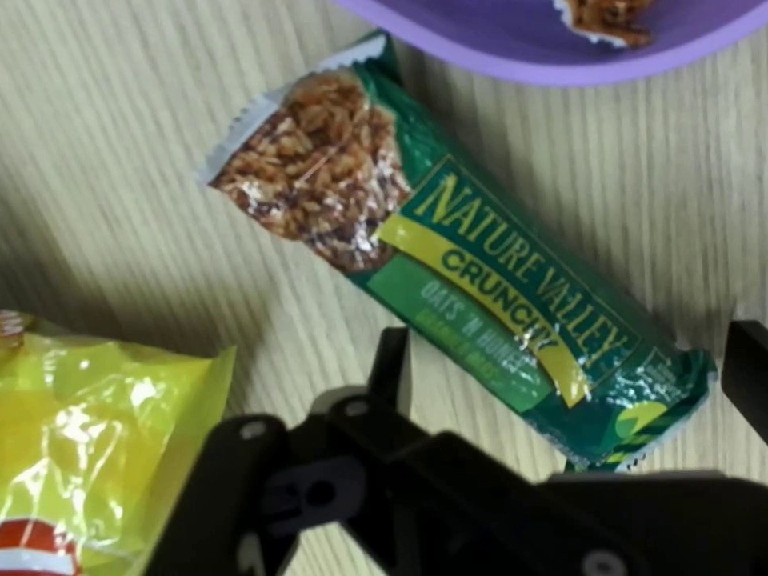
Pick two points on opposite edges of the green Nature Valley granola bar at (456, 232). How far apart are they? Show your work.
Actual span ≈ 12.7 cm
Endpoints: (272, 92), (690, 410)
Span in the image = √((690 - 272)² + (410 - 92)²) = 525 px
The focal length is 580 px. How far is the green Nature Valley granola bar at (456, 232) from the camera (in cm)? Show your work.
Distance from the camera = focal length × actual span / span in the image = 580 × 12.7 / 525 = 14.0 cm
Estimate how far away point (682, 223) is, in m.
0.152
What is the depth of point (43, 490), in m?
0.141
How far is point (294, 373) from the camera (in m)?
0.177
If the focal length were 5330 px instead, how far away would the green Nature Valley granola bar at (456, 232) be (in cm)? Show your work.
Distance from the camera = focal length × actual span / span in the image = 5330 × 12.7 / 525 = 128.9 cm
